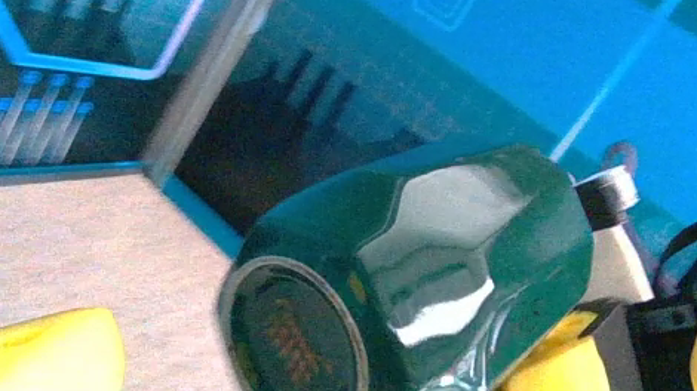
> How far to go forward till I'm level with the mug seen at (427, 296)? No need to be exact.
About 3 centimeters along the axis.
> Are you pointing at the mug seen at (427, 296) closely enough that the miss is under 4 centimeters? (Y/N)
Y.
